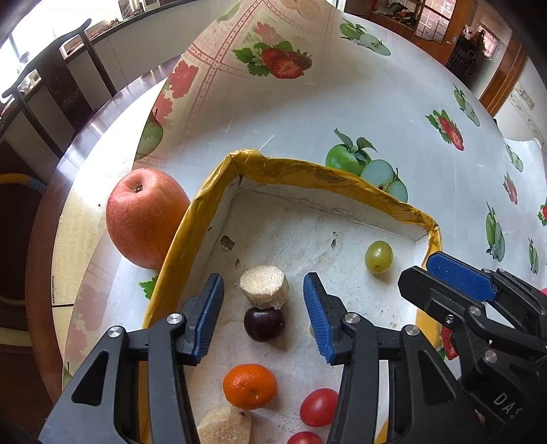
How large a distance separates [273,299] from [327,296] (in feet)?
0.137

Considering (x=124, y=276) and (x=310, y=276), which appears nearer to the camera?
(x=310, y=276)

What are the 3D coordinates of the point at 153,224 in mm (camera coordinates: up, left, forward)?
(0, 66, 116)

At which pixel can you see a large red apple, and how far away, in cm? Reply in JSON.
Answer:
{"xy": [147, 219], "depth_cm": 11.4}

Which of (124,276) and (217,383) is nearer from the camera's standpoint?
(217,383)

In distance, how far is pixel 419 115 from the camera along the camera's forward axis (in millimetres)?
187

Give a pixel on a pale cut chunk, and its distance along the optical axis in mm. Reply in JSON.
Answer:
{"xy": [263, 285], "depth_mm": 130}

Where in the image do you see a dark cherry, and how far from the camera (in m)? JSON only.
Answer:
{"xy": [264, 323], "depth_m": 0.124}

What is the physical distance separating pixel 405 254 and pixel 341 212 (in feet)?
0.250

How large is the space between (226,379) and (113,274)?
131 mm

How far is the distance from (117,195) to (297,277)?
0.141 metres

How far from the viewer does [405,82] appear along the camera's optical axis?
0.647 feet

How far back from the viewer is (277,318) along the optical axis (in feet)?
0.412

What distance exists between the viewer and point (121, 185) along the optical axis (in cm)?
11.7

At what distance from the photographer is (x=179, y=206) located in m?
0.129

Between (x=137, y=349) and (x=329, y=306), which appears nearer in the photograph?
(x=137, y=349)

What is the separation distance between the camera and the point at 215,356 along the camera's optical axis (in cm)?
13.2

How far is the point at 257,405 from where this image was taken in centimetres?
9.7

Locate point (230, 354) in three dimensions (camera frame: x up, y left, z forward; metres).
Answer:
(-0.096, 0.024, 0.133)

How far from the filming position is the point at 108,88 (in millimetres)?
604
